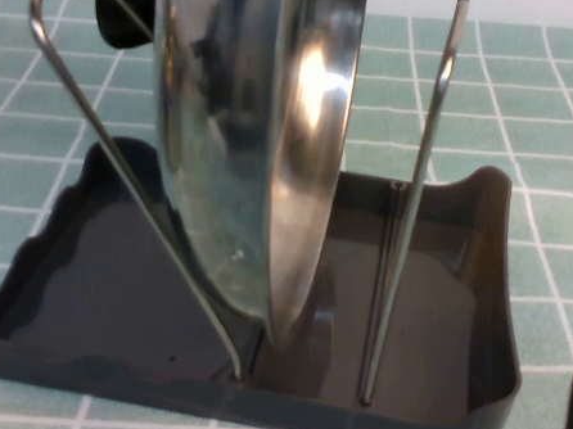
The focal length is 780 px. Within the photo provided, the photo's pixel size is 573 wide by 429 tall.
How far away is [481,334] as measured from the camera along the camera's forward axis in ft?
1.116

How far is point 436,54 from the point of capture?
0.544 m

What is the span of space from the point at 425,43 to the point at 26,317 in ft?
1.141

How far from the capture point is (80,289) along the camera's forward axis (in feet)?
1.141

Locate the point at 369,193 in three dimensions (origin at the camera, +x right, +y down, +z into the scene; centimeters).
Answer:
(4.2, -1.1, 39.2)

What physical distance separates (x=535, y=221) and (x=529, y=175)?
0.136ft

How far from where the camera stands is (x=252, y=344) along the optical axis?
0.329 meters

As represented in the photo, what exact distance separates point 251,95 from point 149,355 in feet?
0.565

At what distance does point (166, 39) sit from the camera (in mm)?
188

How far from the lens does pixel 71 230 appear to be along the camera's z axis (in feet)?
1.218

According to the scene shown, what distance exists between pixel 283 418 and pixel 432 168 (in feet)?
0.647

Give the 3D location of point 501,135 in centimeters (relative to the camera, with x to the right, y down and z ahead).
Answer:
(13.1, -4.8, 47.0)

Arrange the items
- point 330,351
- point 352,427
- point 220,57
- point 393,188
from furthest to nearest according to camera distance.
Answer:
point 393,188
point 330,351
point 352,427
point 220,57

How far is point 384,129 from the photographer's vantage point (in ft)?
1.531

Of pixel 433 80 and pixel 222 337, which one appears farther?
pixel 433 80

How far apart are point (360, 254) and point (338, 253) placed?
0.035 feet

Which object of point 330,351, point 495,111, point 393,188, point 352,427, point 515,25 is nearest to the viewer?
point 352,427

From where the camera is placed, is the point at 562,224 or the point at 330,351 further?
the point at 562,224

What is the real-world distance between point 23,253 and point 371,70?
27.3cm

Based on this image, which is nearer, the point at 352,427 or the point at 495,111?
the point at 352,427

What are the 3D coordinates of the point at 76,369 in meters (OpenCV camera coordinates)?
(-0.079, 0.058, 0.297)

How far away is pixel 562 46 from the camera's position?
566 mm

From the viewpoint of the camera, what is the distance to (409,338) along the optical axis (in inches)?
13.33
